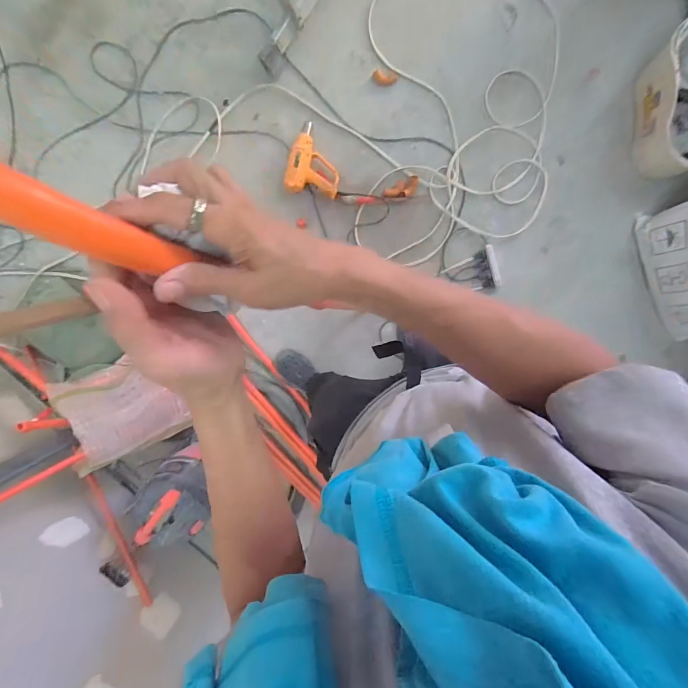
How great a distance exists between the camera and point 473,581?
0.144 m

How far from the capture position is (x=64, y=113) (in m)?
1.509

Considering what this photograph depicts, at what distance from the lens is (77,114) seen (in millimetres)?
1501

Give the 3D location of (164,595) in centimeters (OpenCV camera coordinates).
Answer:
(-65.1, 91.3, 134.5)

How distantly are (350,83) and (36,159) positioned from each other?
4.448 ft

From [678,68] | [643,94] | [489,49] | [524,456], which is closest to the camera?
[524,456]

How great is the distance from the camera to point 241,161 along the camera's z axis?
1.482 metres

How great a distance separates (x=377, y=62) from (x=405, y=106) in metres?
0.183

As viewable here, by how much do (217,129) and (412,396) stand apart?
1469 millimetres

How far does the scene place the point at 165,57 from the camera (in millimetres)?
1405

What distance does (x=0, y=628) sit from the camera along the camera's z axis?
119.9cm

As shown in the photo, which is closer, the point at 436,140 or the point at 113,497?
the point at 436,140

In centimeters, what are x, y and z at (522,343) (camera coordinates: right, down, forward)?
(14.2, 0.0, 29.5)

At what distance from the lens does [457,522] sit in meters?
0.164

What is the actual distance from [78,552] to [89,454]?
369 millimetres

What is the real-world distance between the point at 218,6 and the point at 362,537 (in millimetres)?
1810

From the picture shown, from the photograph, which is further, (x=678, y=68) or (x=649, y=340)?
(x=649, y=340)

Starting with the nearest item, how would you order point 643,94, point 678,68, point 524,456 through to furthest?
point 524,456 → point 678,68 → point 643,94

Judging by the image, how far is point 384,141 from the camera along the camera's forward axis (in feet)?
4.728

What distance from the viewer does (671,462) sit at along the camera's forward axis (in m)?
0.213

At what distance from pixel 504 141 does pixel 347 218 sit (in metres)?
0.650

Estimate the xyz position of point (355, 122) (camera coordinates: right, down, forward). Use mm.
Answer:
(44, -856, 1431)
